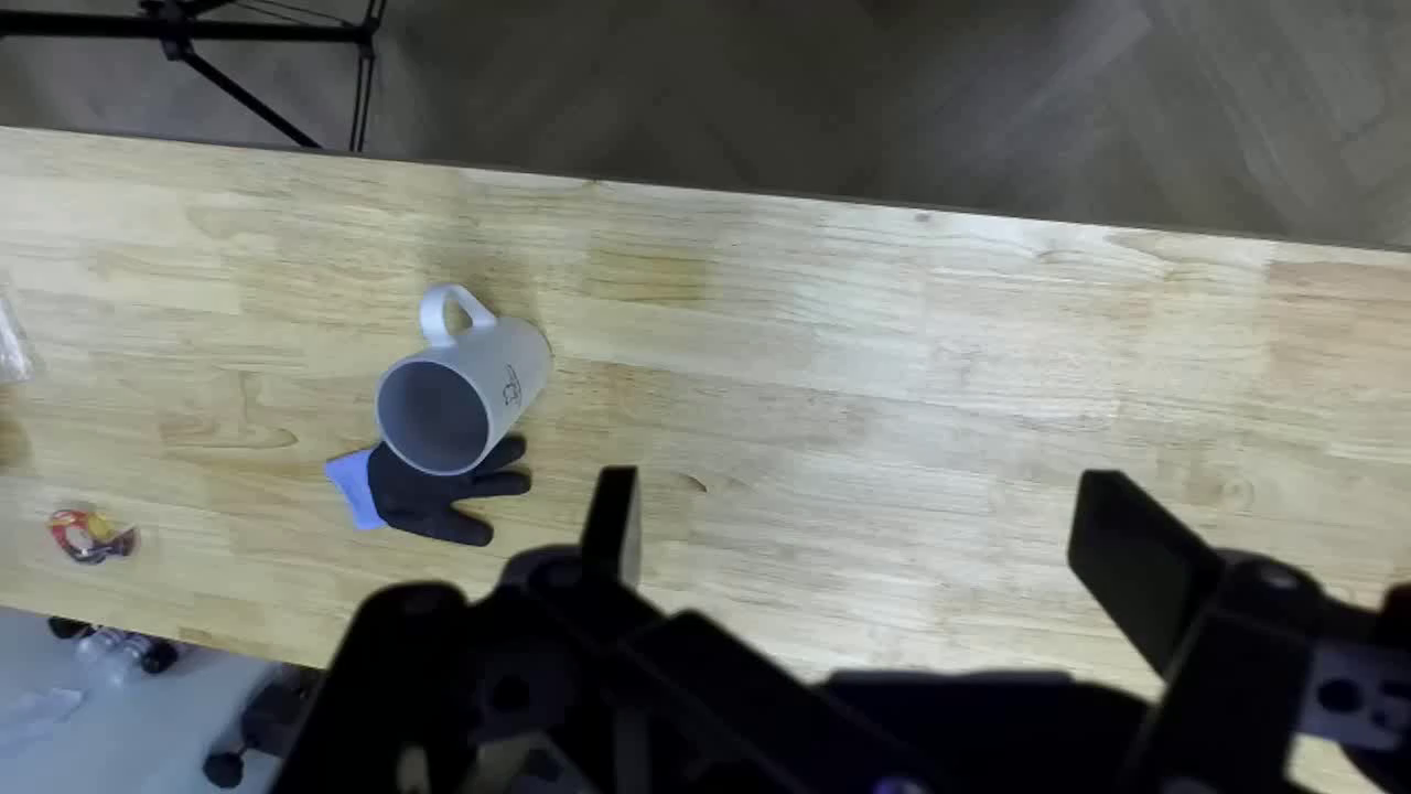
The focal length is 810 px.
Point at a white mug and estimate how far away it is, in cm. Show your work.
Position in the image: (448, 420)
Opposite edges: (415, 466), (496, 317)
Size in pixels = sqrt((496 - 415)**2 + (466 - 317)**2) = 170 px
Real size ~ 12.4 cm
Depth = focal length * real size / size in pixels = 810 * 12.4 / 170 = 59.1 cm
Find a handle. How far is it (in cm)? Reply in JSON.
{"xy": [438, 334], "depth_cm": 53.3}
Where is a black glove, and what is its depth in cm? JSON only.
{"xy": [413, 494], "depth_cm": 70.1}
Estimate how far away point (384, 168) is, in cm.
60.8
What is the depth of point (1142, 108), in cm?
109.1
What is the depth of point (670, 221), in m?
0.579
